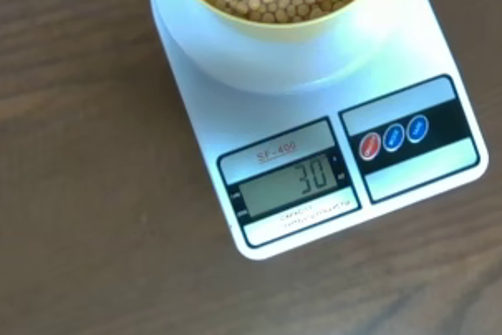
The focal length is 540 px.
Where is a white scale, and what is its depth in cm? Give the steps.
Location: (337, 141)
Edge pixels: (188, 112), (436, 22)
Apparent size = sqrt((436 - 188)**2 + (112 - 22)**2) = 264 px
Physical size ~ 15.0 cm
Distance from the camera = focal length * physical size / apparent size = 540 * 15.0 / 264 = 30.7 cm
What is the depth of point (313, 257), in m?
0.317
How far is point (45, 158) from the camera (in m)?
0.325
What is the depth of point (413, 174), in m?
0.305
